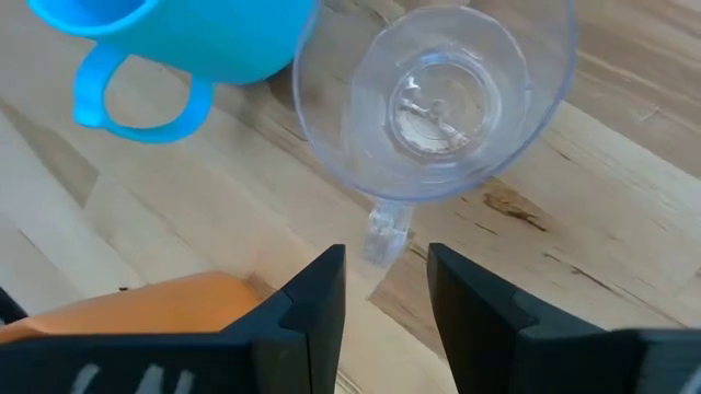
depth at the surface at (79, 217): 24.5 cm.
sensor-to-surface at (42, 137) distance: 25.1 cm.
depth order the surface at (661, 162) vs the surface at (108, 55) - farther: The surface at (661, 162).
the surface at (377, 276) camera distance: 18.9 cm.
farther from viewpoint the surface at (415, 312) vs the surface at (102, 273): The surface at (102, 273).
true distance the surface at (415, 312) to the surface at (108, 55): 17.4 cm.
the surface at (377, 276)–the surface at (42, 137) distance: 25.8 cm.
